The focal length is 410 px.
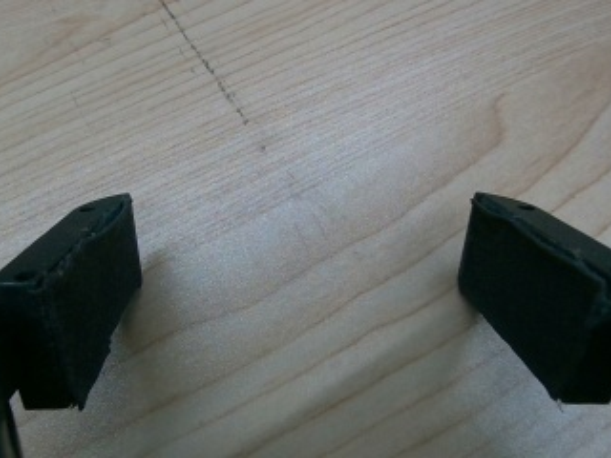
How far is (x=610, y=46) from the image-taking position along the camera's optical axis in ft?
0.473

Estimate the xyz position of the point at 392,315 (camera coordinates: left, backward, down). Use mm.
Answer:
(-20, -99, 20)

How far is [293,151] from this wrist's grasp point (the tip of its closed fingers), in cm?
2.8

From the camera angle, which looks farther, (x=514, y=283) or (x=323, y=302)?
(x=323, y=302)

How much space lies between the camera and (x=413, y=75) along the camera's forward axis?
0.131 m

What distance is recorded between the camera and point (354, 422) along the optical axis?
8.8 centimetres

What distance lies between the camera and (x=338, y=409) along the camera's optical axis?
89 millimetres

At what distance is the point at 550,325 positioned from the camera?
2.62 inches

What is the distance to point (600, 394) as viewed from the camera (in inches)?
2.54

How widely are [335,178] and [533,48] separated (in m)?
0.085

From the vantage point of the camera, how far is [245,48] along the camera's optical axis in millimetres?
130

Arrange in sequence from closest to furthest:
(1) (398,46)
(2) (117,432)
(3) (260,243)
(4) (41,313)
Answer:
1. (4) (41,313)
2. (2) (117,432)
3. (3) (260,243)
4. (1) (398,46)

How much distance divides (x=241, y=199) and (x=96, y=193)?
0.038 m

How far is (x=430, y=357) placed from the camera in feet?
0.314

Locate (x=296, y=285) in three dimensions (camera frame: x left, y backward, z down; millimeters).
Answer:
(2, -100, 14)

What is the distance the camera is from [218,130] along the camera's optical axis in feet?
0.380

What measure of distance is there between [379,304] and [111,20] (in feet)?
0.400

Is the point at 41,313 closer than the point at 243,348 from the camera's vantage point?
Yes

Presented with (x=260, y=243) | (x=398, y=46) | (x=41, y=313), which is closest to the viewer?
(x=41, y=313)

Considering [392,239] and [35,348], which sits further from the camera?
[392,239]

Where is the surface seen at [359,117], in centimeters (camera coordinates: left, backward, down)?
(-1.6, -12.2, -3.3)

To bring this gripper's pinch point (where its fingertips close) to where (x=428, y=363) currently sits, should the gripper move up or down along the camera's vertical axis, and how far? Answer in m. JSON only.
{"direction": "down", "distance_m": 0.024}

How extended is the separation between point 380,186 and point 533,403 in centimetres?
6.1

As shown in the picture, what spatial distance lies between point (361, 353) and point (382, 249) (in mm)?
27

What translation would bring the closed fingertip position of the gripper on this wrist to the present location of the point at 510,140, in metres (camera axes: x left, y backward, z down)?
(-0.058, -0.011, -0.032)

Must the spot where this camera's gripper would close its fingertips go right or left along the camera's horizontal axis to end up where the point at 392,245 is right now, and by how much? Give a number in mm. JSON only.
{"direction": "right", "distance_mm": 21}

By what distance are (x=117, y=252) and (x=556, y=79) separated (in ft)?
0.456
